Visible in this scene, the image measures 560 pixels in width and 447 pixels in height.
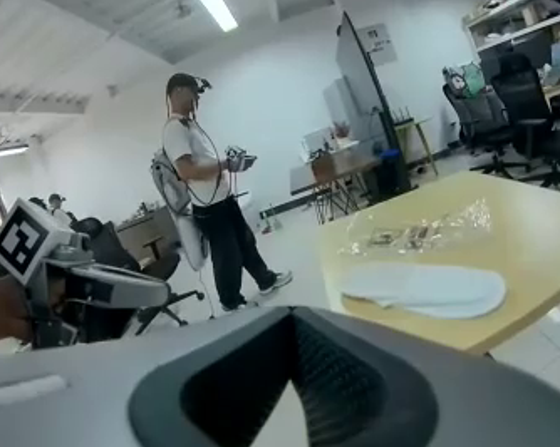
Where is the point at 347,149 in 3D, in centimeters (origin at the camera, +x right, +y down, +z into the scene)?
(67.9, -72.9, 239.6)

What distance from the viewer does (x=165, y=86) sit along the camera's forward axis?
3337 mm

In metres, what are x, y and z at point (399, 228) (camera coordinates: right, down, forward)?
(0.315, 0.020, 0.631)

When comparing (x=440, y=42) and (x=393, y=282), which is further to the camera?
(x=440, y=42)

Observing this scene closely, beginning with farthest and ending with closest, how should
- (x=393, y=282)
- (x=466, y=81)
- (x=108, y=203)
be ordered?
(x=108, y=203), (x=466, y=81), (x=393, y=282)

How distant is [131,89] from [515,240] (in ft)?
15.222

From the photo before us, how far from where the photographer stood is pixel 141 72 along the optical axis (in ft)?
10.799

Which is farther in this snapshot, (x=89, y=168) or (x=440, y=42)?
(x=89, y=168)

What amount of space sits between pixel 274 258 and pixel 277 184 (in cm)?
141.5

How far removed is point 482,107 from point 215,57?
3483 millimetres

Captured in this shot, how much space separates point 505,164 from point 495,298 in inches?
101.40

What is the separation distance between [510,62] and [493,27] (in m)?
2.734

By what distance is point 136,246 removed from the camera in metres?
3.622

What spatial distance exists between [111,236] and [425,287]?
2536 mm

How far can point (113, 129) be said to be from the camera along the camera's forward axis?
3575 millimetres

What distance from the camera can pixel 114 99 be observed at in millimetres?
3434

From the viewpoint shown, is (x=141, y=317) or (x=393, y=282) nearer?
(x=393, y=282)

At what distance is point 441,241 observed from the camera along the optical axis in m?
0.500

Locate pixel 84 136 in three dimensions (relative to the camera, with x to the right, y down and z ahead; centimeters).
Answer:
(-340.1, -137.6, 362.6)

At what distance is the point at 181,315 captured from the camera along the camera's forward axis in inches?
81.73

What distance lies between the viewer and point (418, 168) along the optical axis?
3.185 m

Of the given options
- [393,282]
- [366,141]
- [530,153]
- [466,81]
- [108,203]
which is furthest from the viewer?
[108,203]

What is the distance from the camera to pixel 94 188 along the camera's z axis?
152.24 inches
